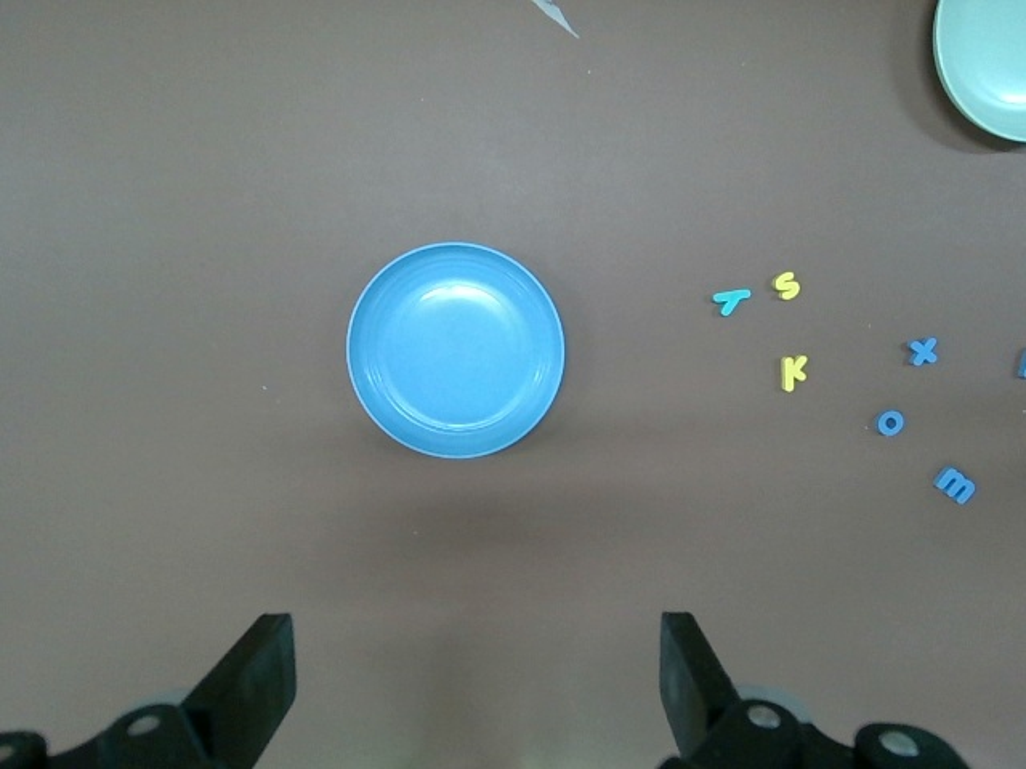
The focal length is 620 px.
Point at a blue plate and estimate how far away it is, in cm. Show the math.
Location: (454, 351)
Edges: (348, 350), (563, 350)
Size in pixels = 563 - 348 = 215 px
Physical size ≈ 19.5 cm
Distance = focal length * physical size / size in pixels = 620 * 19.5 / 215 = 56.2 cm
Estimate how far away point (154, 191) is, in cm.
55.9
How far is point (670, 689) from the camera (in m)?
0.138
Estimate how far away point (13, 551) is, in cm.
61.3
